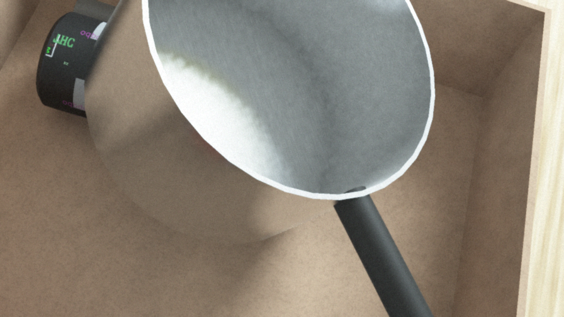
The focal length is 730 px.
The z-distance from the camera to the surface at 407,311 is 38.6 centimeters.
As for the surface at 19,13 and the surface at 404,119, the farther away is the surface at 19,13.
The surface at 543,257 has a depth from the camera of 58.1 centimeters.
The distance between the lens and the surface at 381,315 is 53.3 centimeters.
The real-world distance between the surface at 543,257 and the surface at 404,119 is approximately 19.3 centimeters.
